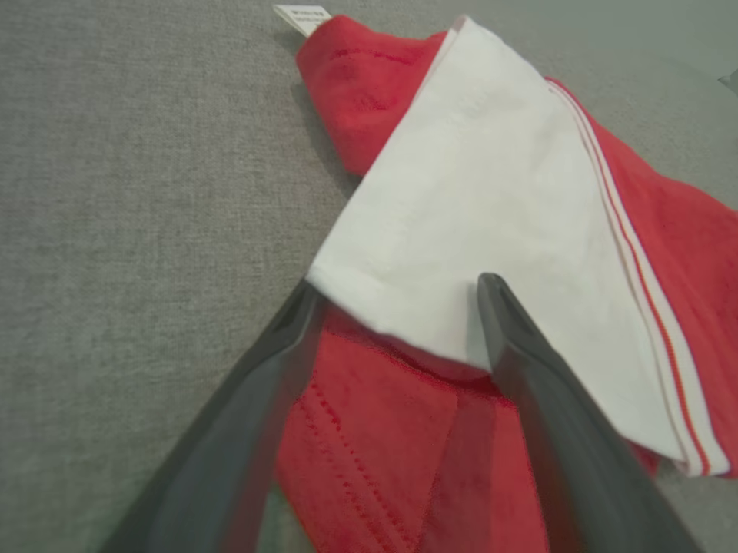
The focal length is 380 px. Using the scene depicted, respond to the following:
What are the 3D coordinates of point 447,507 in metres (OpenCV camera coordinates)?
(0.019, 0.058, 0.093)

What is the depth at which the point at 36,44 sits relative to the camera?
0.113 metres

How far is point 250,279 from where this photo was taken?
0.339 ft

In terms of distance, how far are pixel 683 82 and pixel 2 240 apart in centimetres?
40.8

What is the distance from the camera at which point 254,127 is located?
0.124 m

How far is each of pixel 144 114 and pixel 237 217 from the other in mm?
44

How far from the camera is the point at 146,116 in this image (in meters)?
0.114

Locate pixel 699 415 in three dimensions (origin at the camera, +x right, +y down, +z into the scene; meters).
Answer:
(0.111, 0.047, 0.118)

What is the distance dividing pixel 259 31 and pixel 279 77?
2.5 cm

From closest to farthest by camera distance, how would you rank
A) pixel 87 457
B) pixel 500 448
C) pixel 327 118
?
pixel 87 457 → pixel 500 448 → pixel 327 118

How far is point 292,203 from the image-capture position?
117 millimetres

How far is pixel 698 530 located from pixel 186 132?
0.211 meters

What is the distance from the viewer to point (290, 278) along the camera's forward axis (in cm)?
10.7

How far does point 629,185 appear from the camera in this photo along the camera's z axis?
16.4 cm

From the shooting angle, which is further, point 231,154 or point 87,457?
point 231,154

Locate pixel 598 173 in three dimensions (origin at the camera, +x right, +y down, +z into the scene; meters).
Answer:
(0.102, -0.046, 0.160)

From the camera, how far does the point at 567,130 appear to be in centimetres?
16.3

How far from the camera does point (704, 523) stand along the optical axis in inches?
4.66

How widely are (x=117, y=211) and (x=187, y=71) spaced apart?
57 mm

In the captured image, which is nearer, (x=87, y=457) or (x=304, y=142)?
(x=87, y=457)

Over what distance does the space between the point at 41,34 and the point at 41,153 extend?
0.158 ft

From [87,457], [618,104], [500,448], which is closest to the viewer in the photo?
[87,457]

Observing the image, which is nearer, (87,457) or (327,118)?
(87,457)
